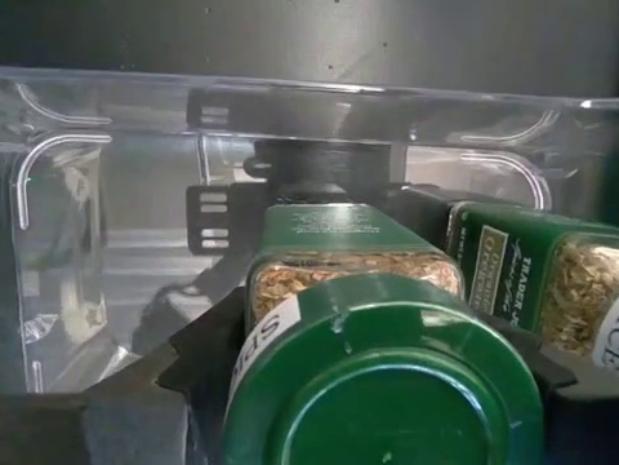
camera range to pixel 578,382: 6.0 centimeters
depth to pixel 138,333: 18.6 centimeters
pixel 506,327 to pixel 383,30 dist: 14.0 centimeters
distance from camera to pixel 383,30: 17.5 centimeters
